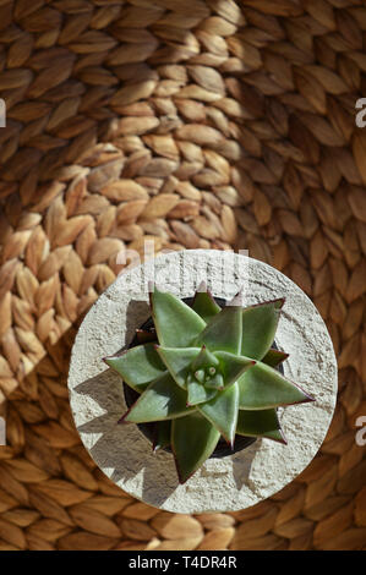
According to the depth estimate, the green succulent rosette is 65.8 centimetres from the camera.
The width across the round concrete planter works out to 14.1 centimetres.
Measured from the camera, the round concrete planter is 71.6 centimetres away.
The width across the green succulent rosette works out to 10.0 centimetres.
